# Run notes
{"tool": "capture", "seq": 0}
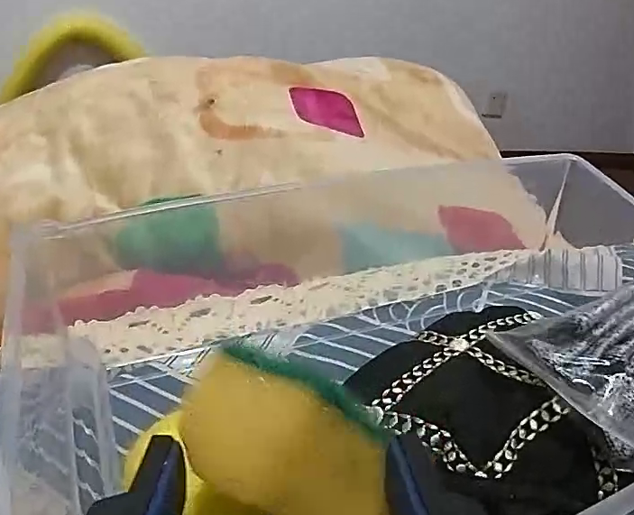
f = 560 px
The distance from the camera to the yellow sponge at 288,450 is twelve centimetres.
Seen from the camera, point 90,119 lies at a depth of fifty-five centimetres.
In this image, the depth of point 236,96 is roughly sixty-three centimetres.
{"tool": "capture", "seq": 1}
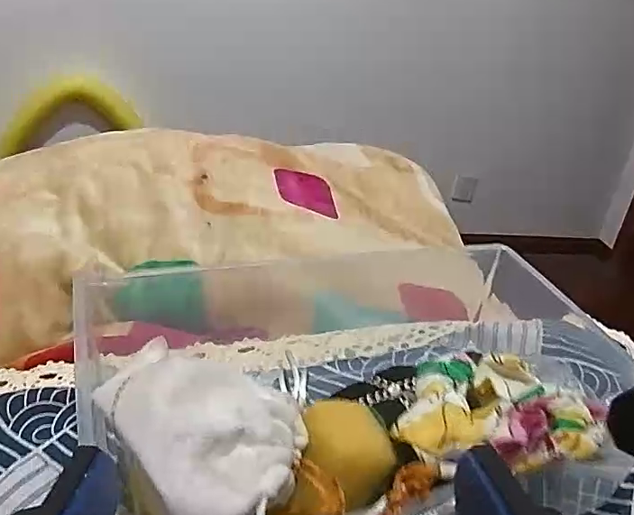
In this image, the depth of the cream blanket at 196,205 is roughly sixty-four centimetres.
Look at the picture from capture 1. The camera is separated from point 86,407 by seventeen centimetres.
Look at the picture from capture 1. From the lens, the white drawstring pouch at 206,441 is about fifteen centimetres away.
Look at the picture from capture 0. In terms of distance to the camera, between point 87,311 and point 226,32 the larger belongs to point 226,32.
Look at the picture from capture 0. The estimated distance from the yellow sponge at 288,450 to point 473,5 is one hundred sixty-six centimetres.
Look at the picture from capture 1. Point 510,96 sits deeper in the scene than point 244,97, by twenty-nine centimetres.
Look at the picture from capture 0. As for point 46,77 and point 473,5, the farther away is point 473,5.
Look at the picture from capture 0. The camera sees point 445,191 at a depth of twenty-four centimetres.
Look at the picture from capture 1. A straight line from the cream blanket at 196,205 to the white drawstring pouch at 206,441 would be fifty-one centimetres long.
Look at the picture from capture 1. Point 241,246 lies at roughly sixty-one centimetres from the camera.
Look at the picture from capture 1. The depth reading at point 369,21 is one hundred forty-seven centimetres.
